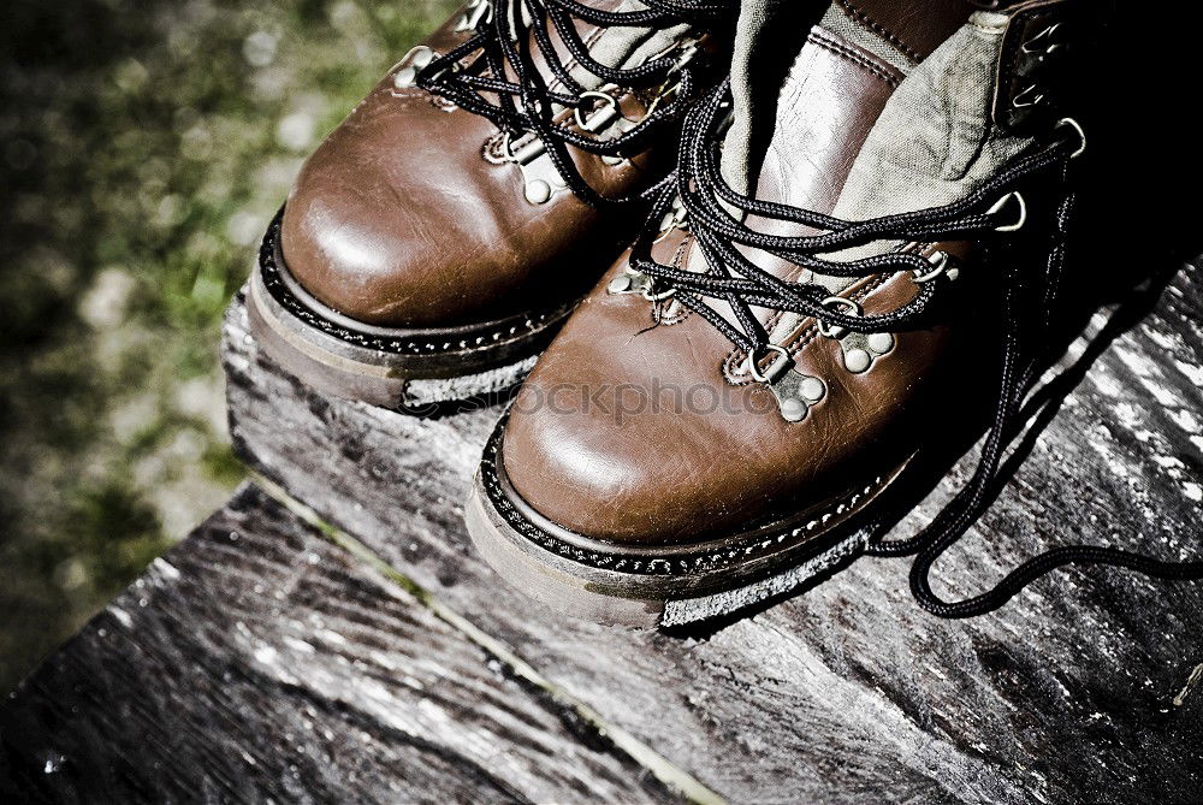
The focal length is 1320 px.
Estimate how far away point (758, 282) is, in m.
0.40
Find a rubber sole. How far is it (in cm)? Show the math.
Location: (659, 569)
Edges: (483, 555), (851, 558)
Apparent size = √((851 − 483)² + (558 − 555)²) = 368 px
True size ≈ 11.5 cm
Depth = focal length × true size / apparent size = 1320 × 11.5 / 368 = 41.2 cm
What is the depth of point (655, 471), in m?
0.39
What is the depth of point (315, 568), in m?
0.50
